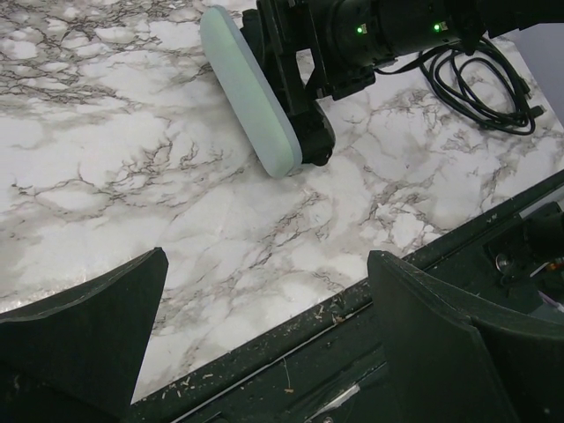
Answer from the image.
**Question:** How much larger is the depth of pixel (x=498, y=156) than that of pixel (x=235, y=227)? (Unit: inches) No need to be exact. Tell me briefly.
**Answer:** Estimated 8 in.

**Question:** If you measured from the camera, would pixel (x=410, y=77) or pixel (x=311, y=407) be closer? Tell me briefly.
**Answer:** Pixel (x=311, y=407), it seems.

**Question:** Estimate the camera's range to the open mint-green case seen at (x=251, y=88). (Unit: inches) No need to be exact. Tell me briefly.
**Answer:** That's 13 in.

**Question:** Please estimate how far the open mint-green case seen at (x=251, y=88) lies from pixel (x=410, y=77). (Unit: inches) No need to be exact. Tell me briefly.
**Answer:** Roughly 13 in.

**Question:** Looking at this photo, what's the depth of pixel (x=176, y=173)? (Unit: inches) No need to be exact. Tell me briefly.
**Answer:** Pixel (x=176, y=173) sits about 14 in away.

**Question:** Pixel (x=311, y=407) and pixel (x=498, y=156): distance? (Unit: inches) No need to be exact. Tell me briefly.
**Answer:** It comes to 19 in.

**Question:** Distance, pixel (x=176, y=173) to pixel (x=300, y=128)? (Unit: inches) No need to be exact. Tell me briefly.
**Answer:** My estimate is 5 in.

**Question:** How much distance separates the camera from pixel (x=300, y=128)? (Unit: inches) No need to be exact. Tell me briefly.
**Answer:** Somewhere near 14 in.

